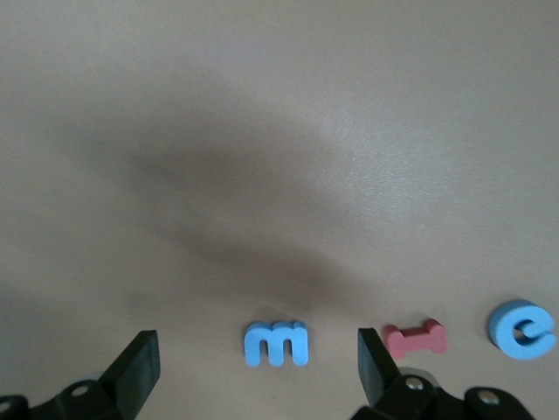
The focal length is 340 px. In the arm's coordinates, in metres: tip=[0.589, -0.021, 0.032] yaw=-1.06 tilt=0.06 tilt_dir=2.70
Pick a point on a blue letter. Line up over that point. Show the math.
Blue letter: at (274, 334)
Where the gripper would land: (265, 306)
Error right in the image ~ 0.005 m
Error up in the image ~ -0.013 m
Image right, in the arm's axes = (cos(yaw), sin(yaw)) = (cos(-1.06), sin(-1.06)) = (0.489, -0.872)
Image up, in the arm's axes = (-sin(yaw), cos(yaw)) = (0.872, 0.489)
Move = error right * image right + error up * image up = 0.005 * (0.489, -0.872) + (-0.013) * (0.872, 0.489) = (-0.009, -0.011) m
New position = tip + move = (0.589, -0.021) + (-0.009, -0.011) = (0.580, -0.032) m
Length of the move = sqrt((-0.009)**2 + (-0.011)**2) = 0.014 m
Lined up to begin with (within 0.02 m)? 0.014 < 0.02, so yes
